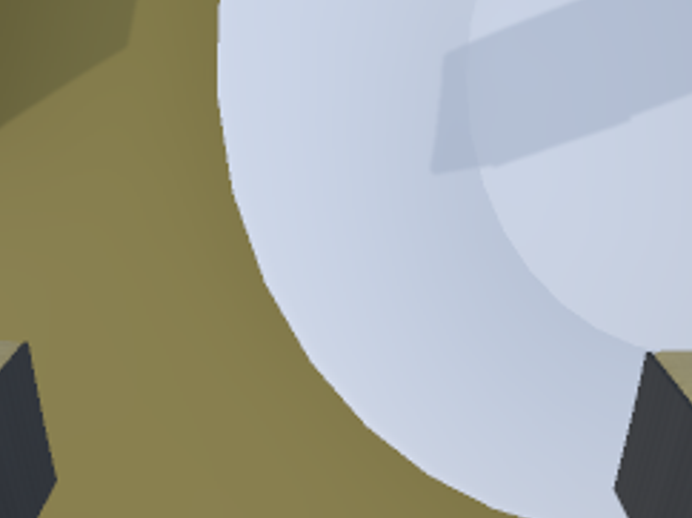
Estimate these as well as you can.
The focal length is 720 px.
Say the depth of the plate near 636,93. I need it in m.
0.156
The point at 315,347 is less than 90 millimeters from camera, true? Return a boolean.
False
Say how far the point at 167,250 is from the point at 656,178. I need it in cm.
12.0
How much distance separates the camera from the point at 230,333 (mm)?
178
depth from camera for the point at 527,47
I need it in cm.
15.2
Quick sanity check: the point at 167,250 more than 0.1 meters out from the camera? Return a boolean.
True
